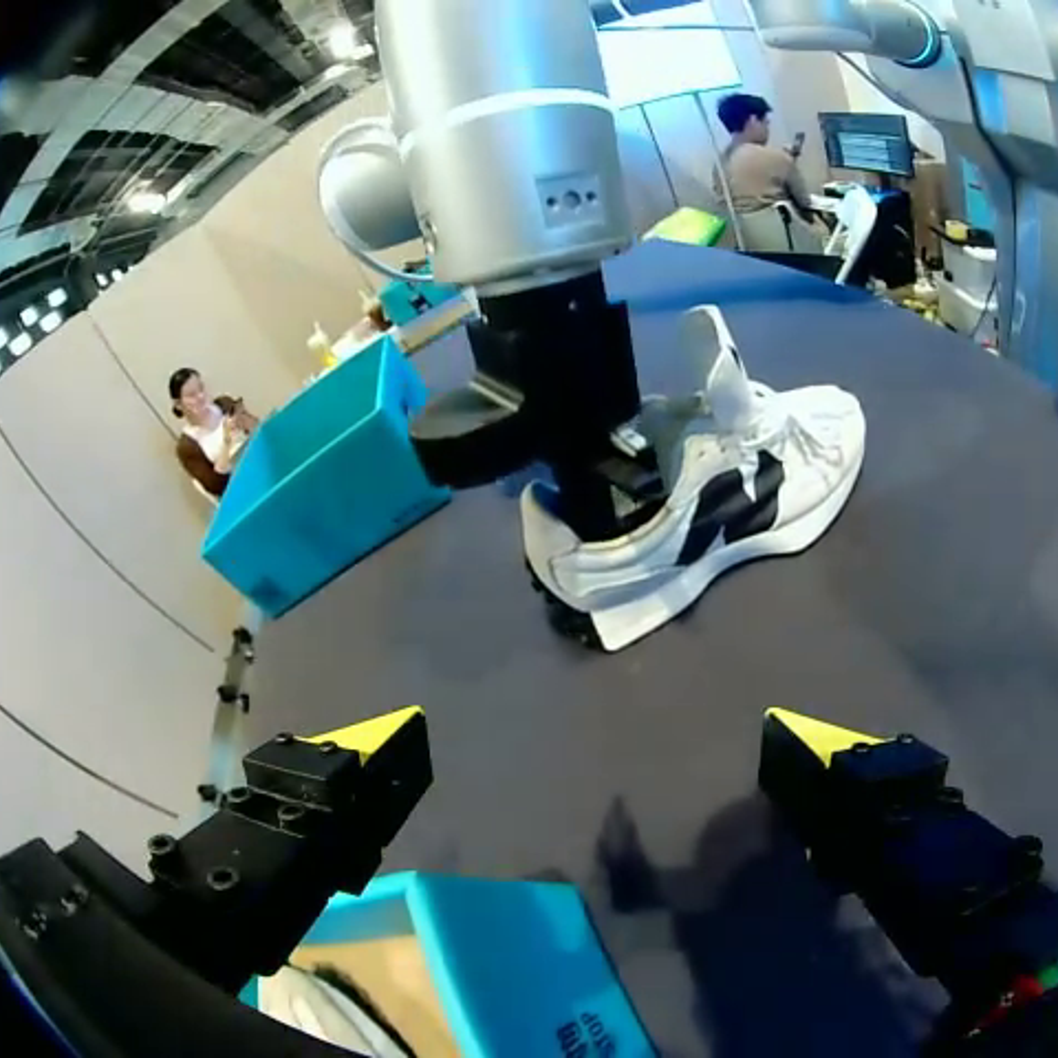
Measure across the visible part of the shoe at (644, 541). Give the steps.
True size ≈ 23.6 cm
Endpoints: (562, 630), (784, 393)
Size in the image = √((784 - 562)² + (630 - 393)²) = 325 px
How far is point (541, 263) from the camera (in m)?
0.159
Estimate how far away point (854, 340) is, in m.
0.461
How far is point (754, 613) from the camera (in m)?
0.304
